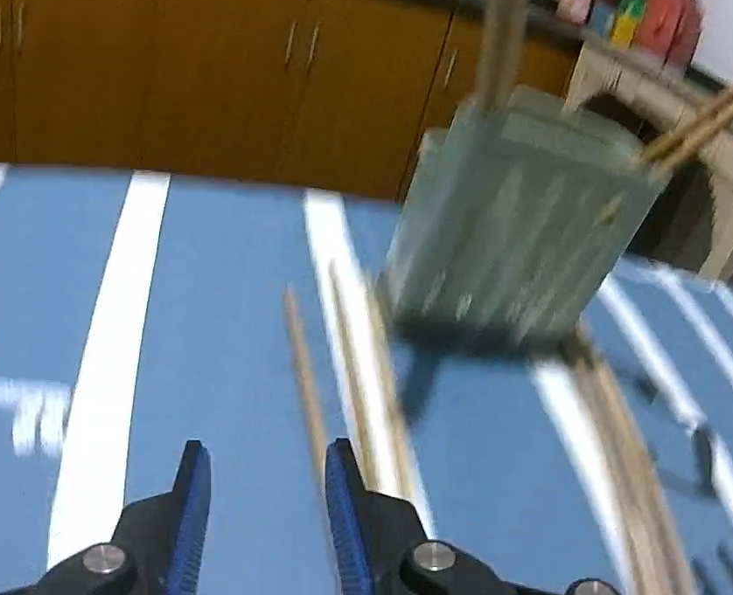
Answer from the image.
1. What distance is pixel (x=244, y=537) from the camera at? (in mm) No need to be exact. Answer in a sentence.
The estimated depth of pixel (x=244, y=537) from the camera is 197 mm.
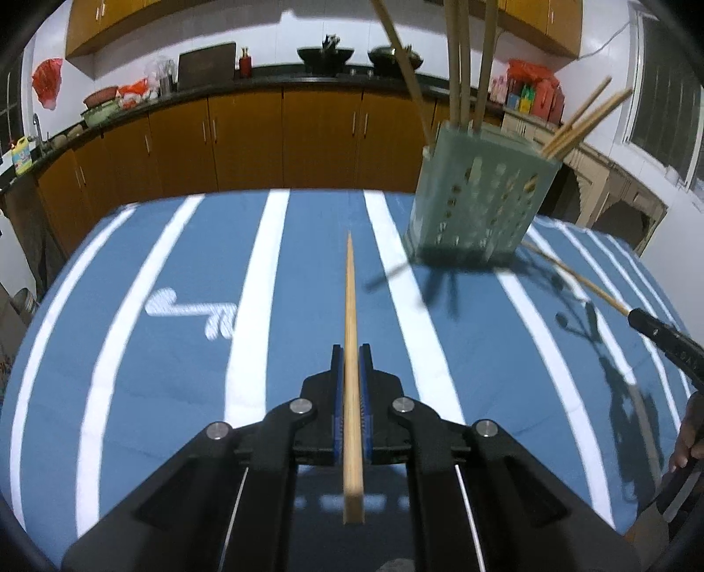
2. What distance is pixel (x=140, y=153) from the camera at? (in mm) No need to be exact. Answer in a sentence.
The estimated depth of pixel (x=140, y=153) from the camera is 1042 mm.
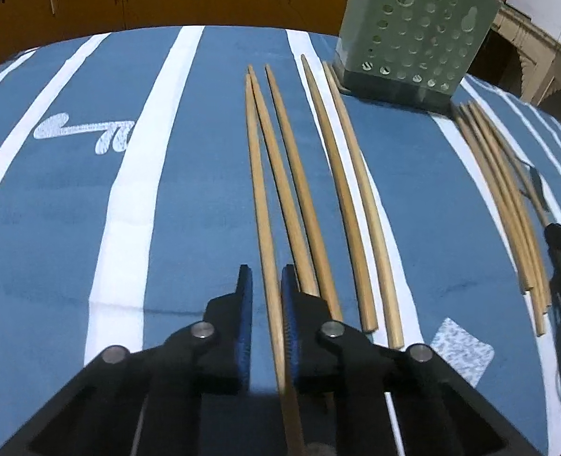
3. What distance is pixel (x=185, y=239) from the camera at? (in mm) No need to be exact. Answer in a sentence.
The estimated depth of pixel (x=185, y=239) from the camera is 139 mm.
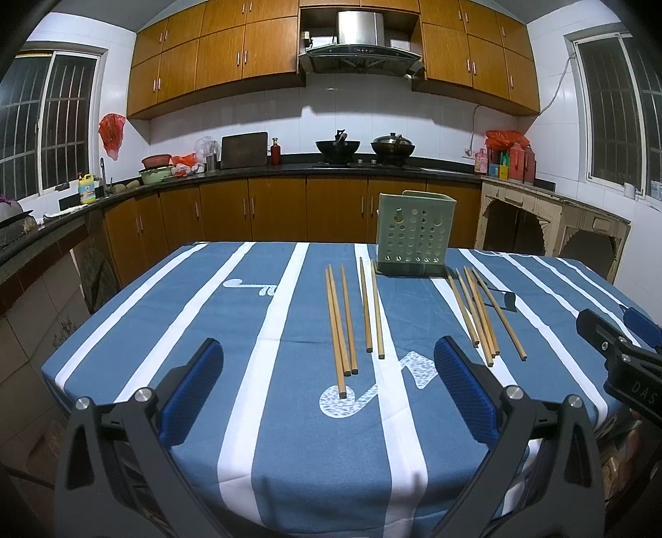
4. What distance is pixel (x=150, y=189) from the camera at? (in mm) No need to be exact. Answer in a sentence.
The estimated depth of pixel (x=150, y=189) from the camera is 1465 mm.
